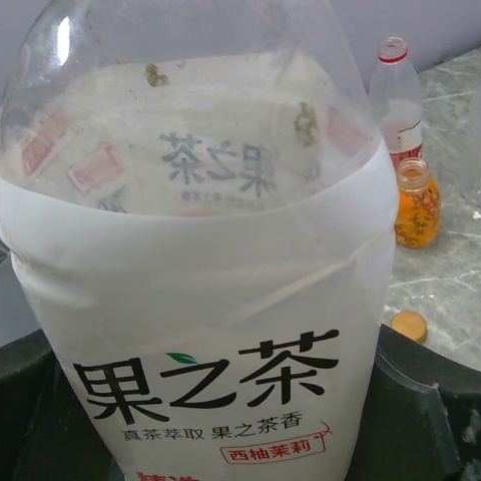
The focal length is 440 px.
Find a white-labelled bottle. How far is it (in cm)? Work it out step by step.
Pixel: (394, 85)
Opposite edges: (372, 108), (422, 92)
Size in pixels = √((422 − 372)² + (108 − 92)²) = 52 px
Physical size ≈ 5.9 cm
Distance = focal length × physical size ÷ size in pixels = 440 × 5.9 ÷ 52 = 49.9 cm
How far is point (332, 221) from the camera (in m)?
0.07
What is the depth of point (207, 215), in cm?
6.1
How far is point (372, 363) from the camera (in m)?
0.08
